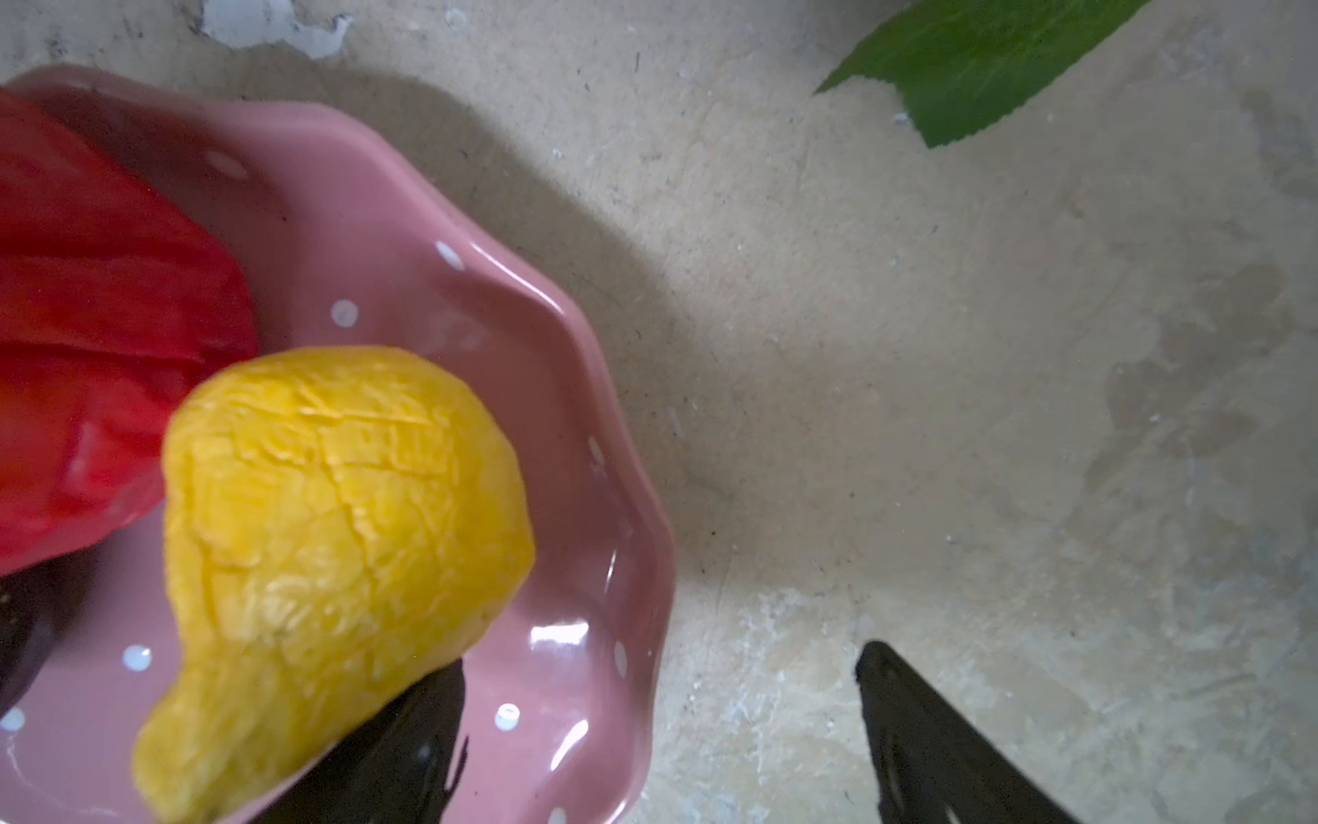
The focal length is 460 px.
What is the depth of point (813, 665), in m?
0.132
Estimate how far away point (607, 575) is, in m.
0.112
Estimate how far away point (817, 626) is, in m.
0.131
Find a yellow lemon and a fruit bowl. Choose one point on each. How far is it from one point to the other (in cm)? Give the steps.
Yellow lemon: at (350, 551), depth ≈ 6.2 cm
Fruit bowl: at (368, 264), depth ≈ 10.1 cm
Offset in the image plane ≈ 5.2 cm
Depth offset = 10.1 - 6.2 = 3.9 cm
Straight-line distance = sqrt(offset in the image plane^2 + depth offset^2) = sqrt(5.2^2 + 3.9^2) = 6.5 cm
